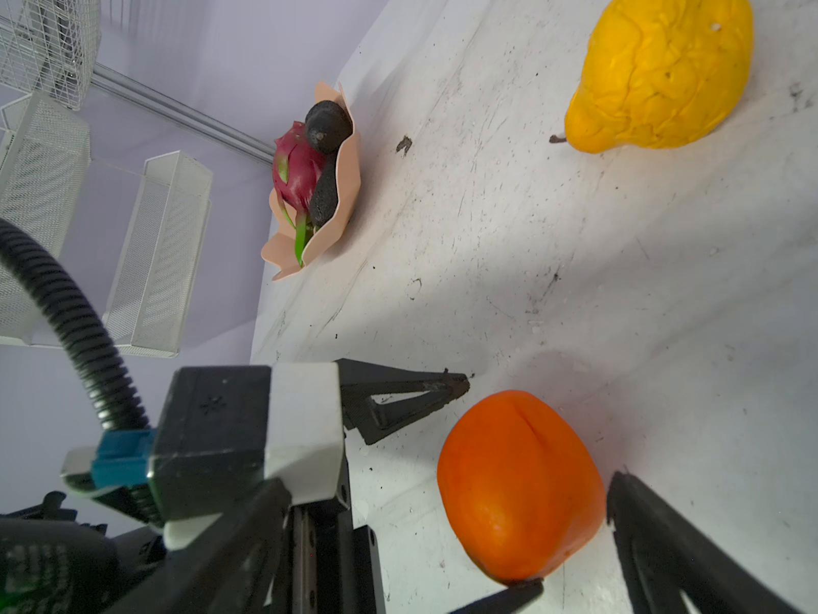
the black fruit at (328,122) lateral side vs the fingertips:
Left
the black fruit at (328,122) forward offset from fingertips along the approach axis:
37.3 centimetres
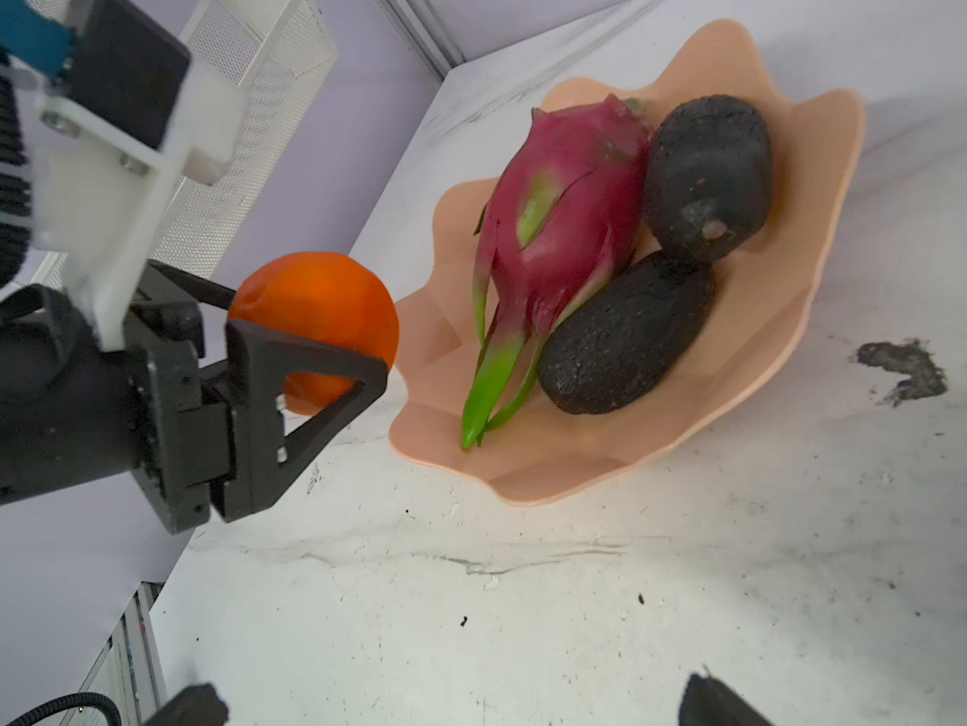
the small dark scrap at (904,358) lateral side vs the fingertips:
Right
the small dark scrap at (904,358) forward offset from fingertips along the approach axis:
12.9 centimetres
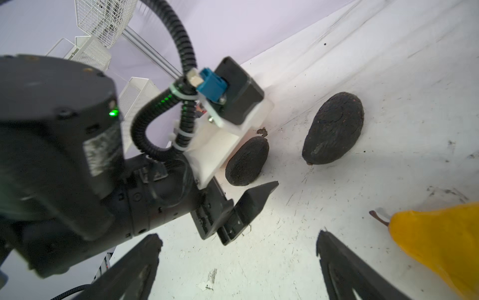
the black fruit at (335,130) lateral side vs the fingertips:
Right
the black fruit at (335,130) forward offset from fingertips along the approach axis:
11.9 centimetres
